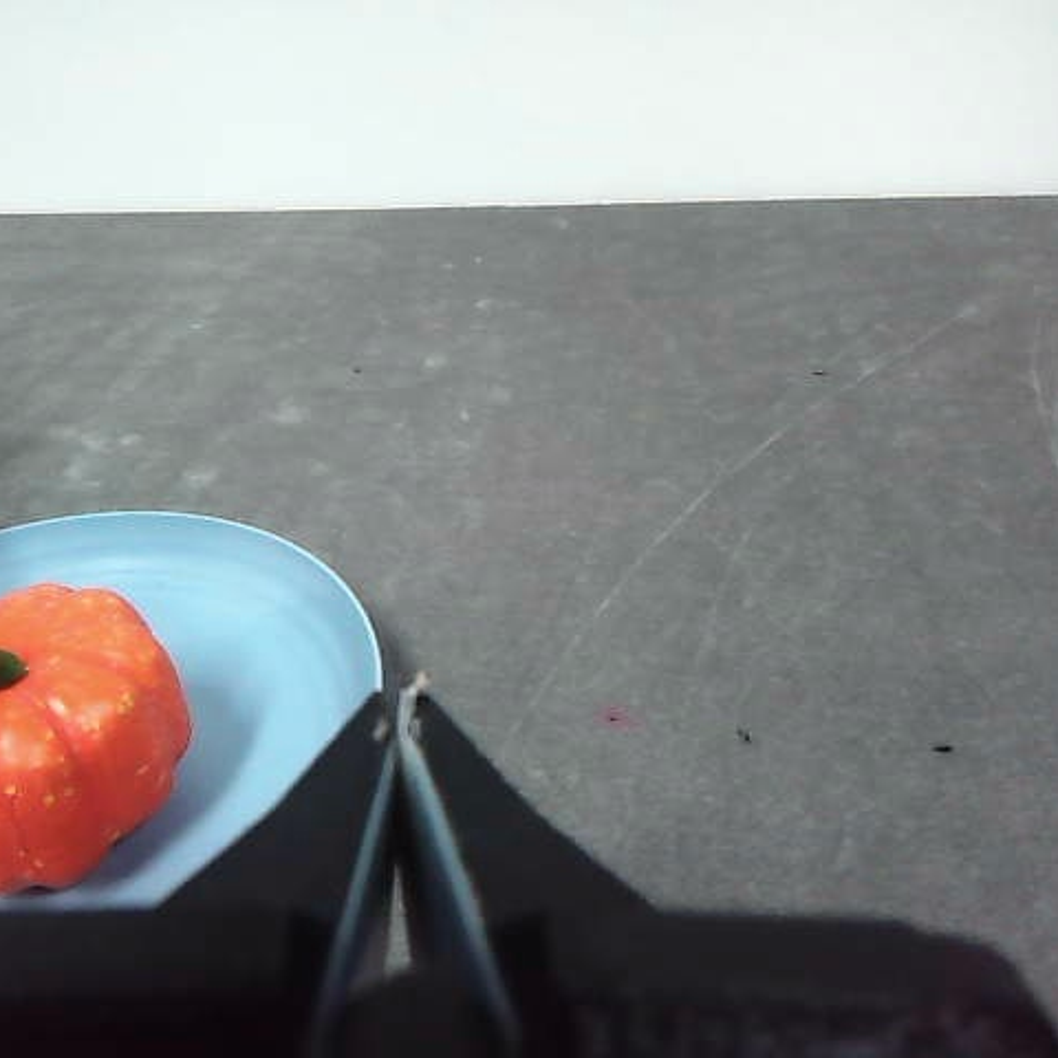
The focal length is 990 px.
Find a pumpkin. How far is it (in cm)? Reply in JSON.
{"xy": [20, 737], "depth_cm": 23.1}
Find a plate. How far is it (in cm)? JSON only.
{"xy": [270, 620], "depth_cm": 33.5}
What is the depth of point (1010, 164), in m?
0.67
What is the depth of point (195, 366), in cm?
52.9
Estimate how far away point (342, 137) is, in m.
0.74
